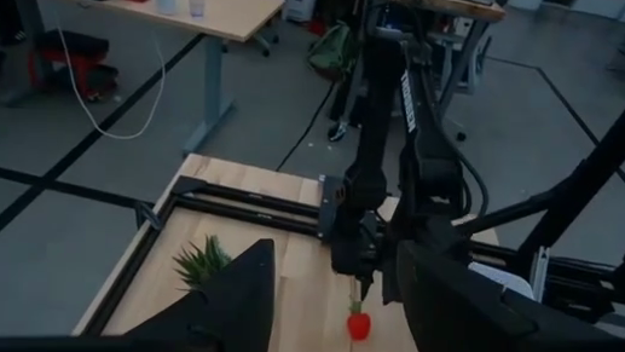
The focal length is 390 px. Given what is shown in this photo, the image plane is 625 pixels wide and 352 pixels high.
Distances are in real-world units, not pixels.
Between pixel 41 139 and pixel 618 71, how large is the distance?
6035 mm

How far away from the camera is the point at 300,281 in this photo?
0.722m

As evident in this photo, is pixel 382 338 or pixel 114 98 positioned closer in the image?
pixel 382 338

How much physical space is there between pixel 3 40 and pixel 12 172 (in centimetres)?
140.3

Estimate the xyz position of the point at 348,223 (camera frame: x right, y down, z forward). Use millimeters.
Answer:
(72, 95, 789)

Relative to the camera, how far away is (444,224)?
1.602 ft

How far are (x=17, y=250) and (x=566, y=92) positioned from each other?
4706 millimetres

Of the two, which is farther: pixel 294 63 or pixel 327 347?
pixel 294 63

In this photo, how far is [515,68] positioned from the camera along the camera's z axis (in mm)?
4493

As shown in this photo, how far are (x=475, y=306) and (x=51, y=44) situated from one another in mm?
3150

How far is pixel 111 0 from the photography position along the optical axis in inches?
76.47

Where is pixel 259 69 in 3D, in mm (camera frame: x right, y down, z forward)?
(-480, -953, 3549)

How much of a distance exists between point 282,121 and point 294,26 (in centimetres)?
220.2

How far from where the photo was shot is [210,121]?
8.456 feet

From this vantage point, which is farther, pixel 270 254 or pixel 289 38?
pixel 289 38

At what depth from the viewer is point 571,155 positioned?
3.069 meters

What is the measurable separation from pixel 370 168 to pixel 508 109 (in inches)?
130.99

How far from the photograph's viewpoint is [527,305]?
6.8 cm

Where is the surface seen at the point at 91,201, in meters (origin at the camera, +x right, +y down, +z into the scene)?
(-1.124, 0.129, 1.942)

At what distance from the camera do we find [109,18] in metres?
3.797

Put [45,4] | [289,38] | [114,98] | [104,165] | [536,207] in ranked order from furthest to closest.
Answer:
[289,38] → [45,4] → [114,98] → [104,165] → [536,207]

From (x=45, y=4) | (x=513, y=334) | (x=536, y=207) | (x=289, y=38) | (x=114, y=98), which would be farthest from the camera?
(x=289, y=38)

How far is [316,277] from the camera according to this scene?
73.6 centimetres
